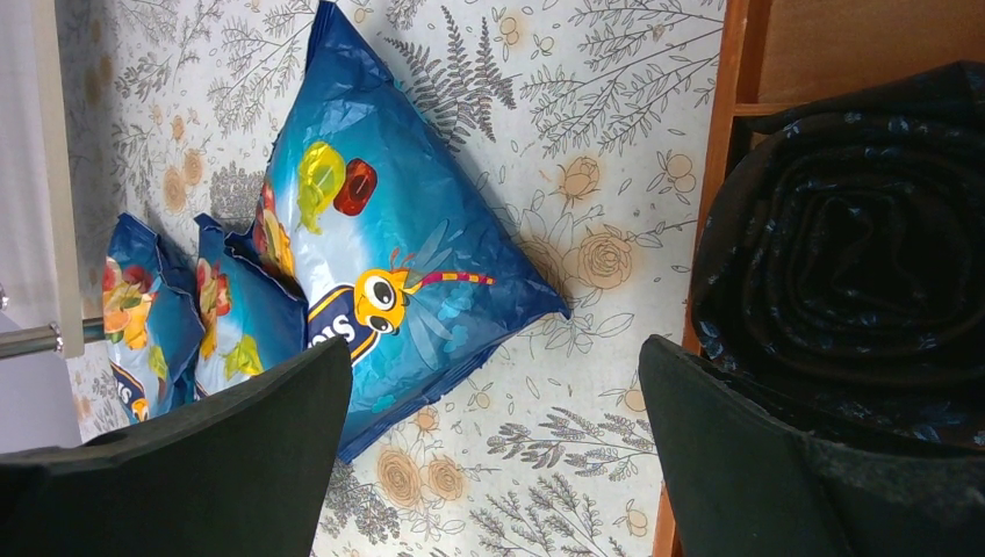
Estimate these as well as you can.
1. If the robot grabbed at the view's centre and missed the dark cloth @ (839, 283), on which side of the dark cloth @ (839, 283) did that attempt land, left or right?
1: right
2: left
2
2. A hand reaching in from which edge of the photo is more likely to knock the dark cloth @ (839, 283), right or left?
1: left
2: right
2
